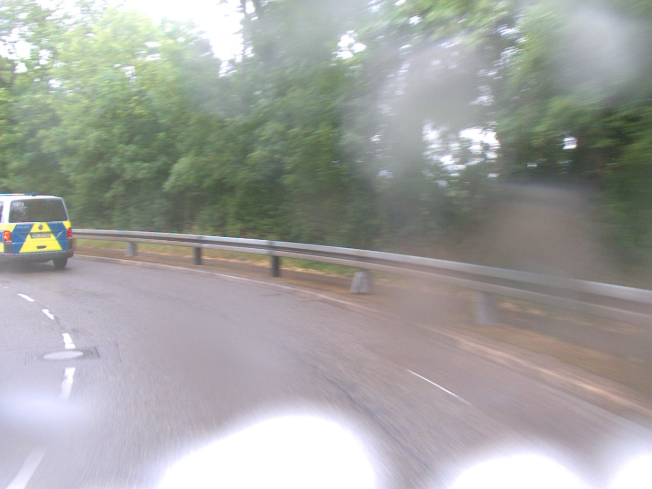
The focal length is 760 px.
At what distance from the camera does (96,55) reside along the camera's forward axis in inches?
1140

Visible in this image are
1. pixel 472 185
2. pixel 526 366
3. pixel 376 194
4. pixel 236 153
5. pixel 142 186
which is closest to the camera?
pixel 526 366

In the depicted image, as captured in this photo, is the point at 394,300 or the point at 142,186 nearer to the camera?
the point at 394,300

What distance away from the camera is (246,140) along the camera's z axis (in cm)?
2144

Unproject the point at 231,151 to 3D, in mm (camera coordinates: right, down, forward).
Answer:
(-2833, -2667, 23092)

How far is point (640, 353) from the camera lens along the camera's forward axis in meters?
7.48

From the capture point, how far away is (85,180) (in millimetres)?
28245

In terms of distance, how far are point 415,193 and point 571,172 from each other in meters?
4.86

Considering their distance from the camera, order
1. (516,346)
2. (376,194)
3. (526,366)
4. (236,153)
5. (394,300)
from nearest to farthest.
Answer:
(526,366)
(516,346)
(394,300)
(376,194)
(236,153)

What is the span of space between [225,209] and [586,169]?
1368 cm

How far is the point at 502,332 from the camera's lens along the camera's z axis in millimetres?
8711

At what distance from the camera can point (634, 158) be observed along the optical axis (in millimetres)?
9915

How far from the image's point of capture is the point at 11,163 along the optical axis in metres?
32.3

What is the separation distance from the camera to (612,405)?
599 cm

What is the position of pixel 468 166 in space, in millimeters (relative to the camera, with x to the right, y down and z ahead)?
(3110, -1632, 16525)

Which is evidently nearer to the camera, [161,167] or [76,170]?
[161,167]

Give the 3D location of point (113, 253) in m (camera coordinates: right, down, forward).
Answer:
(-6.59, 0.26, 24.13)

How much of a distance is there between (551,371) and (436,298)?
18.2ft

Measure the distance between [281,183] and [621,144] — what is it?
13.3 meters

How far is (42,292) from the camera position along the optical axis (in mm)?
16436

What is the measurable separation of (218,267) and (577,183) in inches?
370

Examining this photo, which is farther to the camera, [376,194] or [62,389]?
[376,194]

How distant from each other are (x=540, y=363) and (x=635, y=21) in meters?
4.46
